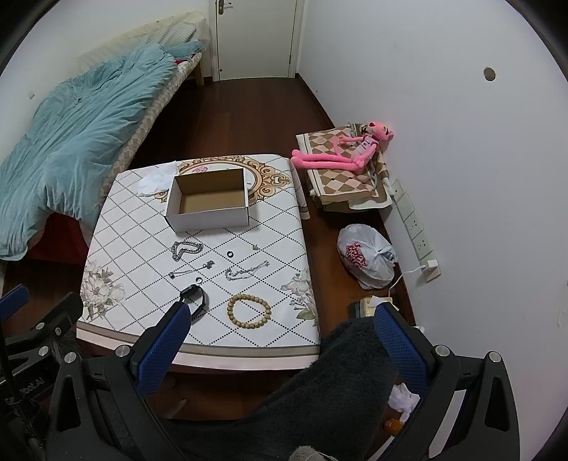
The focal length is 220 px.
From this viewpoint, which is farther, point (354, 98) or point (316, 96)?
point (316, 96)

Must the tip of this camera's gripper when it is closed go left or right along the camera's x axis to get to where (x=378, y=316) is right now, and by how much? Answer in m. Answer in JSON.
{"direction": "right", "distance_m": 0.050}

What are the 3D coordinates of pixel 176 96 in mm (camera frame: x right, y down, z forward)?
(-1104, -1520, 1725)

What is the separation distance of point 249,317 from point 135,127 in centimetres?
87.6

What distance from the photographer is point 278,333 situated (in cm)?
38.8

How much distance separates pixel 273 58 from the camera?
1.782m

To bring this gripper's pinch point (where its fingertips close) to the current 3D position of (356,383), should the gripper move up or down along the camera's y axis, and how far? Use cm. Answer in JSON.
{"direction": "down", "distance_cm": 18.7}

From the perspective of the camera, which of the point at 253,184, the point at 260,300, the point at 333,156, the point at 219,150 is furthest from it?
the point at 219,150

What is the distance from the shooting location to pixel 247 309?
0.406 meters

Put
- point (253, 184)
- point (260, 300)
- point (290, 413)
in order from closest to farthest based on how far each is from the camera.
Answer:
point (290, 413), point (260, 300), point (253, 184)

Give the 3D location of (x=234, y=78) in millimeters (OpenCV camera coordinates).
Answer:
(-551, -1861, 1951)

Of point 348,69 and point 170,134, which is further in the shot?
point 170,134

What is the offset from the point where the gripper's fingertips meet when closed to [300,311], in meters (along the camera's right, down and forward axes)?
(0.033, 0.100, 0.281)

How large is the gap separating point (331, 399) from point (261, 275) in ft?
0.902

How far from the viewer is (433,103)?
506 millimetres

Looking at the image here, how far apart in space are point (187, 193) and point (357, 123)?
3.366ft

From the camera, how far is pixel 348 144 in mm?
1014

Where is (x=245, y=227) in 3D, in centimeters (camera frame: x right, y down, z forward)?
(-8.4, -3.2, 49.5)

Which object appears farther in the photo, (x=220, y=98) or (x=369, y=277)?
(x=220, y=98)

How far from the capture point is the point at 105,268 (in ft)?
1.336

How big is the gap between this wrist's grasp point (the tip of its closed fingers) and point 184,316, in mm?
59

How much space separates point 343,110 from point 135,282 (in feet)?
4.681

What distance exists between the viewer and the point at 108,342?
0.327 m

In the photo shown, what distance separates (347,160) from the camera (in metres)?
0.954

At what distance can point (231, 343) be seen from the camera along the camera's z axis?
371 mm

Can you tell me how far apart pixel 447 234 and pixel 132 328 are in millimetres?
923

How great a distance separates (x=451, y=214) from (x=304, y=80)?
6.858ft
